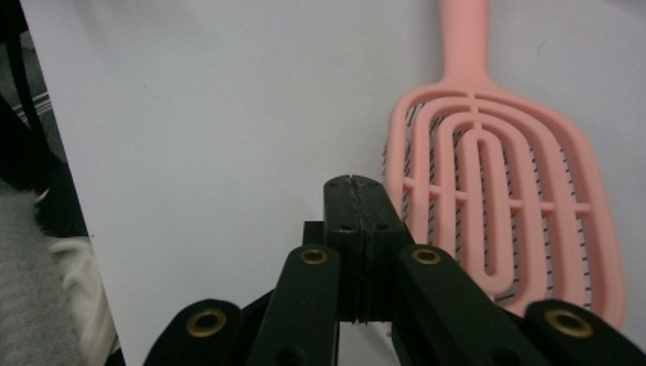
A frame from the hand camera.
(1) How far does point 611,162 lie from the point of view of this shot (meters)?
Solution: 0.149 meters
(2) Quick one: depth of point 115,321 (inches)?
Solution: 5.5 inches
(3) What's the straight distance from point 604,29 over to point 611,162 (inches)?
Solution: 3.6 inches
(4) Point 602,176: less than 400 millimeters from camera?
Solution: Yes
